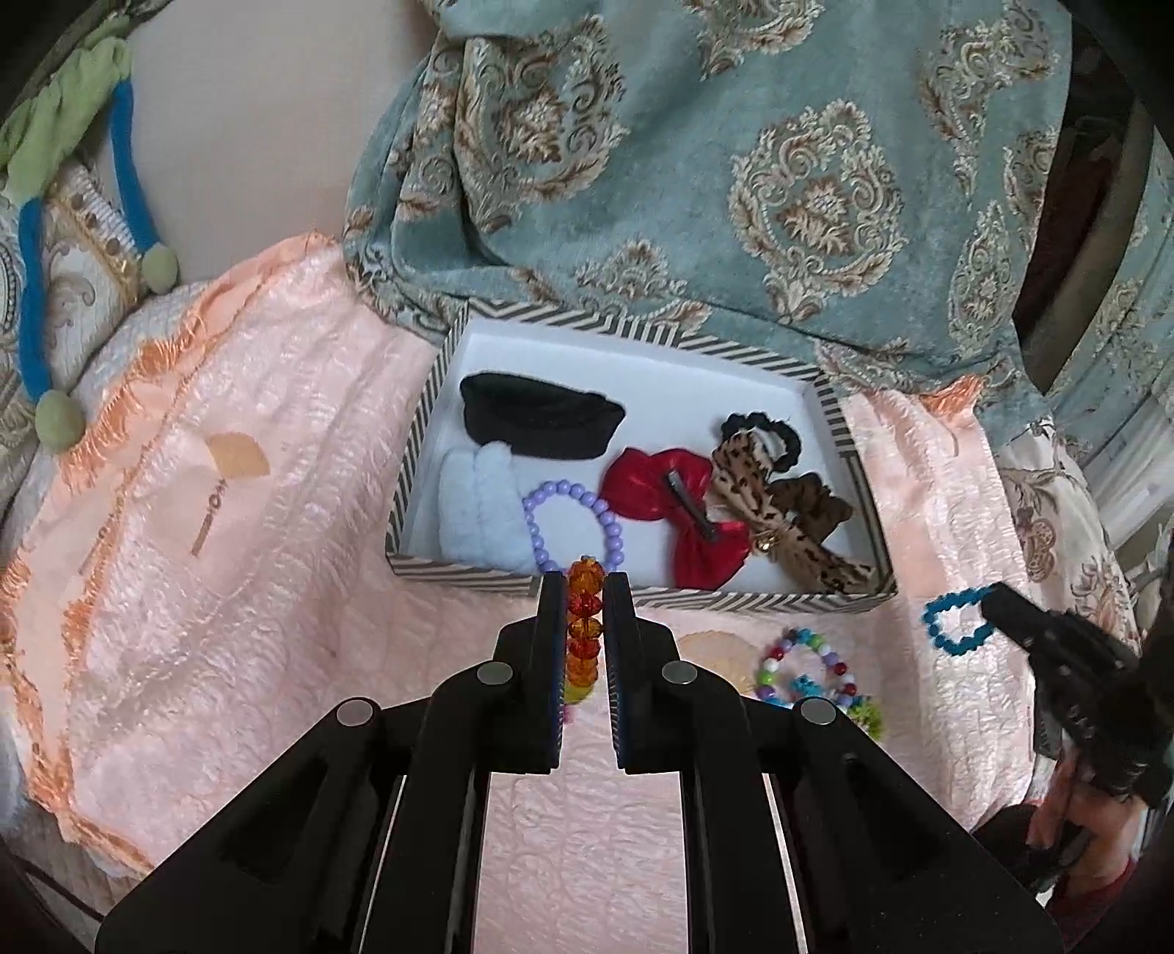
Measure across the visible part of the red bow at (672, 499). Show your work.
Real span ≈ 10.8 cm
Opposite edges: (629, 448), (735, 573)
Span in the image = sqrt((735 - 629)^2 + (573 - 448)^2) = 164 px
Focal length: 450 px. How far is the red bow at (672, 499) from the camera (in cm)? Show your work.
Depth = focal length * real span / span in the image = 450 * 10.8 / 164 = 29.6 cm
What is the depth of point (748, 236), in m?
0.378
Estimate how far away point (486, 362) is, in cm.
34.9
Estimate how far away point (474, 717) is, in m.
0.067
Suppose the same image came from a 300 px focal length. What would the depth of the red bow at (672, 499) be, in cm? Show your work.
Depth = focal length * real span / span in the image = 300 * 10.8 / 164 = 19.8 cm
